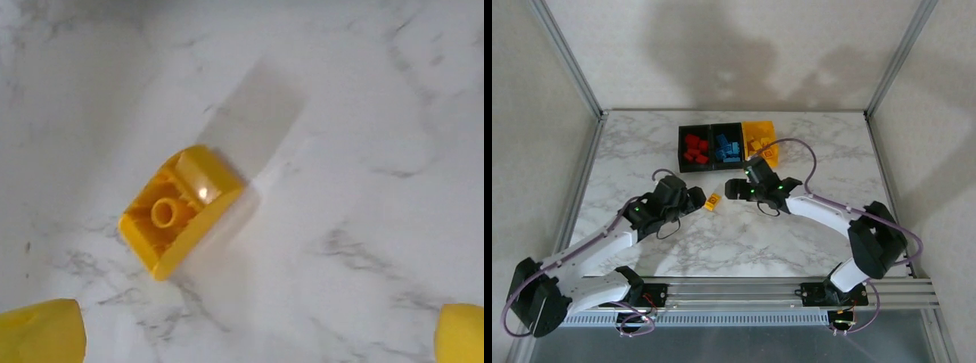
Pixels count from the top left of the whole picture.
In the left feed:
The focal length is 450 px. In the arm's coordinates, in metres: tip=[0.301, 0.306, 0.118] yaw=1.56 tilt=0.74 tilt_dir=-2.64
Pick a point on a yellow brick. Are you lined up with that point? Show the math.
Yellow brick: pixel (178, 209)
Where the gripper would land if lowered straight down: (365, 284)
Gap right in the image ≈ -0.077 m
Gap up in the image ≈ 0.031 m
Image right, in the arm's axes = (cos(yaw), sin(yaw)) = (cos(1.56), sin(1.56)) = (0.011, 1.000)
Image up, in the arm's axes = (-sin(yaw), cos(yaw)) = (-1.000, 0.011)
Move = gap right × image right + gap up × image up = -0.077 × (0.011, 1.000) + 0.031 × (-1.000, 0.011) = (-0.032, -0.077) m
Goal = tip + move = (0.301, 0.306) + (-0.032, -0.077) = (0.269, 0.229) m
Distance to move = √((-0.032)² + (-0.077)²) = 0.083 m
Lined up (within 0.02 m)? 0.083 ≥ 0.02, so no
